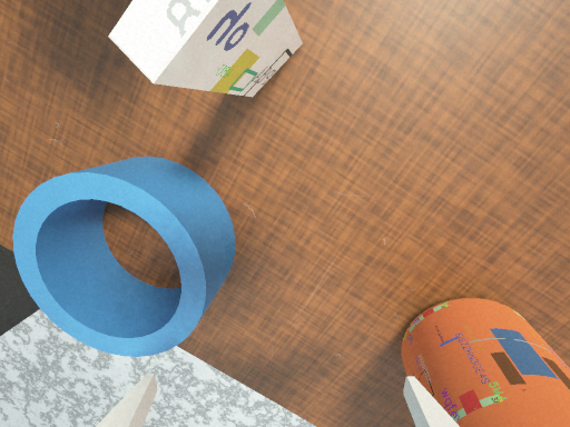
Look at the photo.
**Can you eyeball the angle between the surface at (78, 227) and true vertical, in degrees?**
Approx. 0 degrees

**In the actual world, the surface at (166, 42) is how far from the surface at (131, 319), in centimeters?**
Approx. 16.0 centimeters

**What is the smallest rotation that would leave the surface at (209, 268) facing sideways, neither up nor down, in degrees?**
Approx. 1 degree

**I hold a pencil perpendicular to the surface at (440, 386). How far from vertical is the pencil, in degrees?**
Approx. 90 degrees

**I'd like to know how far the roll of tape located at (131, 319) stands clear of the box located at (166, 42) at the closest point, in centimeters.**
Approx. 5.4 centimeters

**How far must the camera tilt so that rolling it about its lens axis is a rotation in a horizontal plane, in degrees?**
Approx. 20 degrees

